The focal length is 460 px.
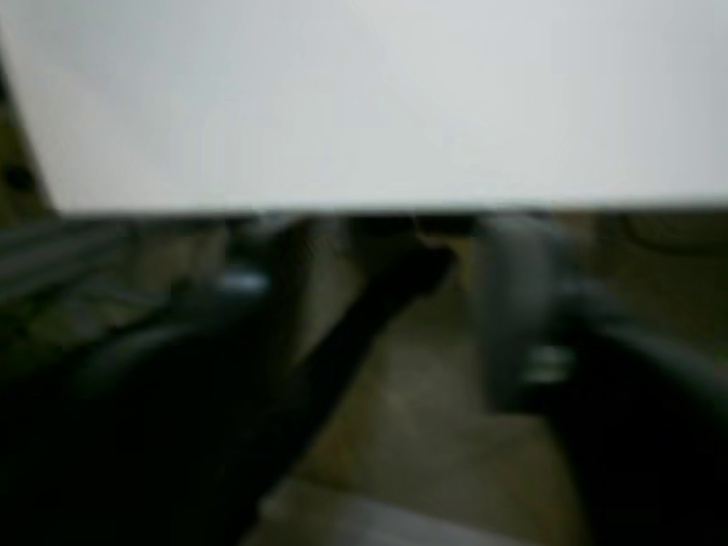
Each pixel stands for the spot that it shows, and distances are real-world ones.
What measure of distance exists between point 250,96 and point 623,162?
148 mm

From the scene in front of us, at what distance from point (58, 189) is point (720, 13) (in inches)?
12.51

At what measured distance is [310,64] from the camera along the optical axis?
0.594ft

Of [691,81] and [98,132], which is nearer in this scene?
[691,81]

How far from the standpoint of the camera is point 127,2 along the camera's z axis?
0.214 meters

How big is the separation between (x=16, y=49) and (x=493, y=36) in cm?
25.7

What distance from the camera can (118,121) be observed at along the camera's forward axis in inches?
9.46

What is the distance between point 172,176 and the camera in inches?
9.25

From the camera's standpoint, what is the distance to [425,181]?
173mm

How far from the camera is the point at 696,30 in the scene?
4.77 inches

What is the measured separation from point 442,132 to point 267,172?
8.2 cm

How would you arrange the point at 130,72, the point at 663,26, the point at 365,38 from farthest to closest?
the point at 130,72, the point at 365,38, the point at 663,26

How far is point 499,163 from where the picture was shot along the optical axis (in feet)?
0.520

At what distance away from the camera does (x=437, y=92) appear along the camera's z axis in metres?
0.161

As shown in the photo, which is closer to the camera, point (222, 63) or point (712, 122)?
point (712, 122)

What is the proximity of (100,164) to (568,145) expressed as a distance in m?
0.235

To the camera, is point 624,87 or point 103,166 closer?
point 624,87

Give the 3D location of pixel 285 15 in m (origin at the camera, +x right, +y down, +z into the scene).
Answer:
(-0.029, -0.099, 0.180)

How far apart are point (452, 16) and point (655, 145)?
0.253 ft

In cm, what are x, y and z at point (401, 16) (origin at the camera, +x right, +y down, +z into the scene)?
(1.3, -8.9, 15.9)

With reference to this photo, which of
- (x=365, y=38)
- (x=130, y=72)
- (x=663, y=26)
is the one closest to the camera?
(x=663, y=26)

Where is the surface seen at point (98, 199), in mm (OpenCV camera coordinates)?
(-146, -41, 266)

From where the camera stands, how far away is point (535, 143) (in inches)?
5.93
